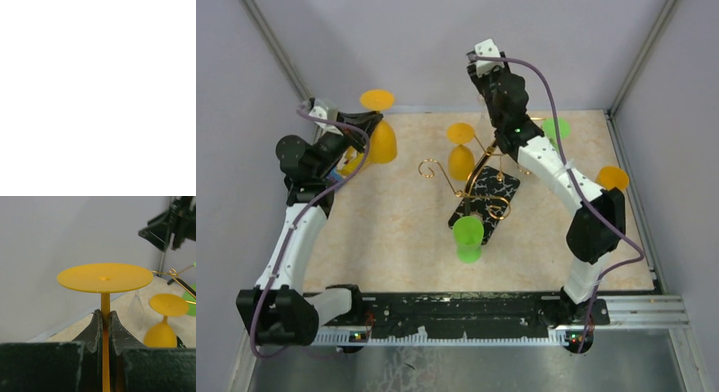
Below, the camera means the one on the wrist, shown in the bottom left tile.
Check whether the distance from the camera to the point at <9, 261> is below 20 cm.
No.
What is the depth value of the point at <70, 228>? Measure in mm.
About 540 mm from the camera.
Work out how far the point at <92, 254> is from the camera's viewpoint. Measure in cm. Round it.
Roughly 64 cm.
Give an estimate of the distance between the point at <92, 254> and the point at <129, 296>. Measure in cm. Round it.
Estimated: 31 cm.
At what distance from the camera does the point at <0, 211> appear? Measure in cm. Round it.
Maybe 41 cm.
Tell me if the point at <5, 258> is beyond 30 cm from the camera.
Yes.
